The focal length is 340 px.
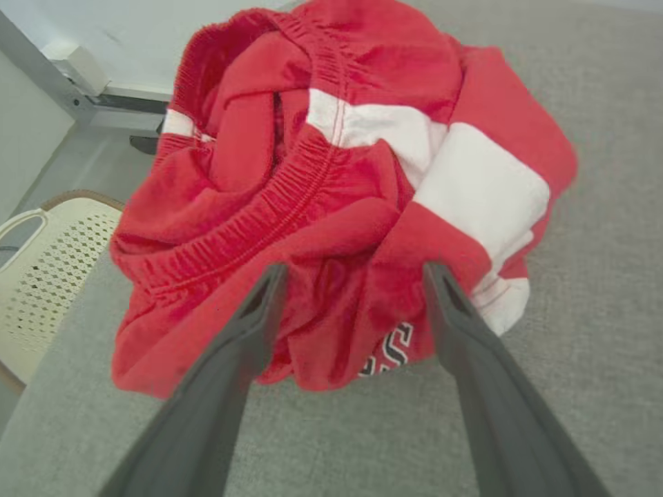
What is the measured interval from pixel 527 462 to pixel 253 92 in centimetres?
17.4

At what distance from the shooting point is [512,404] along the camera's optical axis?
60 millimetres

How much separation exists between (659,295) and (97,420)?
0.259m

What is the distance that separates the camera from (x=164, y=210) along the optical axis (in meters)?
0.167

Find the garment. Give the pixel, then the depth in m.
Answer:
[351, 172], 0.137 m

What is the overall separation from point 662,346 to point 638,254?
42 millimetres

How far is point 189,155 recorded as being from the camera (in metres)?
0.173

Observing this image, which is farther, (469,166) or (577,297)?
(577,297)

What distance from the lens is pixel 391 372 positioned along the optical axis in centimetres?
13.4

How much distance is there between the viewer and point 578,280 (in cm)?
13.7

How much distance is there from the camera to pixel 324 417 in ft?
0.434

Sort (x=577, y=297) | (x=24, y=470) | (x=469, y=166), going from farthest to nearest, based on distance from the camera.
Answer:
1. (x=24, y=470)
2. (x=577, y=297)
3. (x=469, y=166)

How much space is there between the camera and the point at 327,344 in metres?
0.118

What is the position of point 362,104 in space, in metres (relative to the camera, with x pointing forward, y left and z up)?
(0.140, -0.013, 0.060)

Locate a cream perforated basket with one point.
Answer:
(53, 262)

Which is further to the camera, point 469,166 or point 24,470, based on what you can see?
point 24,470

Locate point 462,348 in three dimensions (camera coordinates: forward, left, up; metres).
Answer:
(0.076, -0.031, -0.024)

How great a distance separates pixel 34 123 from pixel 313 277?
78.7cm

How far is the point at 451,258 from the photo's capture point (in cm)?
10.7
